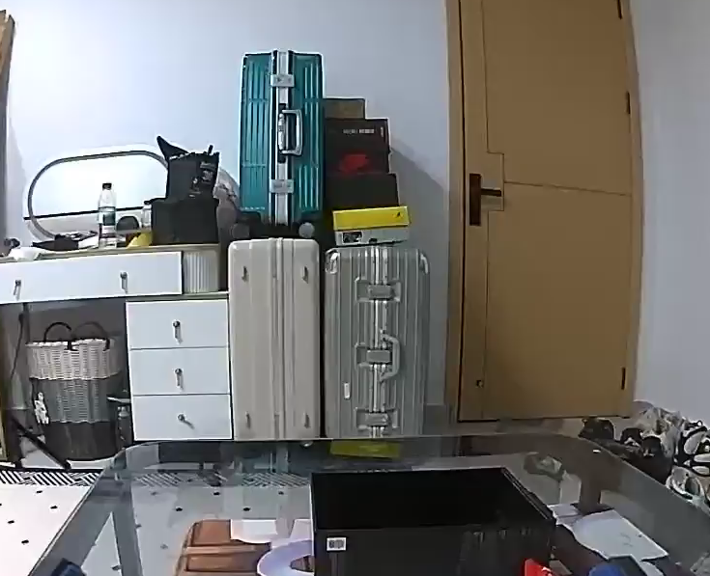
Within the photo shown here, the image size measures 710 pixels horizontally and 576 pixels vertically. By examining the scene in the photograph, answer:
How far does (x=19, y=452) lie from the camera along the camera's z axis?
6.303 feet

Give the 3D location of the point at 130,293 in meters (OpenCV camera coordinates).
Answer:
(-0.719, 0.003, 1.824)

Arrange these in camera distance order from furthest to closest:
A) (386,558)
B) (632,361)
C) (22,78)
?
(632,361), (22,78), (386,558)

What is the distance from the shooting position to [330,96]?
234.1 cm

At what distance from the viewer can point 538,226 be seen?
2.463m

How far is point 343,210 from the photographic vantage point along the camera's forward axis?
78.24 inches

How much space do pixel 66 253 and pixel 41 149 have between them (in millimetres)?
719

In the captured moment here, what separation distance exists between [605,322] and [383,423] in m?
1.251

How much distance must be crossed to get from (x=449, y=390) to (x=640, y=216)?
1211 millimetres

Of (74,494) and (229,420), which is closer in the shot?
(74,494)

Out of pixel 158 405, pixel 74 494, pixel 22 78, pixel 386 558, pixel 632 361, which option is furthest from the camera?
pixel 632 361

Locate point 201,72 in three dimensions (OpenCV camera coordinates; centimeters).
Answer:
(-61.2, -90.1, 227.5)

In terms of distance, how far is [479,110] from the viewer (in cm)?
240.9

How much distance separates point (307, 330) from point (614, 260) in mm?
1490

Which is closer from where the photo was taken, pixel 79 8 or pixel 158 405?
pixel 158 405

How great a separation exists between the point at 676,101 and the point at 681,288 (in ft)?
2.669

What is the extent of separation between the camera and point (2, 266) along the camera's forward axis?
176.0 centimetres

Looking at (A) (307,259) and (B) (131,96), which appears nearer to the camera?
(A) (307,259)

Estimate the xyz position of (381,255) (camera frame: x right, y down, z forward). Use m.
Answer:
(0.083, -0.105, 1.891)

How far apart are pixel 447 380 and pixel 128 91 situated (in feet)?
5.907

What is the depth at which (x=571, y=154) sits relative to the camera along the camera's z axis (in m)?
2.464

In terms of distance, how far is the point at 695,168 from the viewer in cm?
214.3

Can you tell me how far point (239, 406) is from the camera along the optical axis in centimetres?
187.7
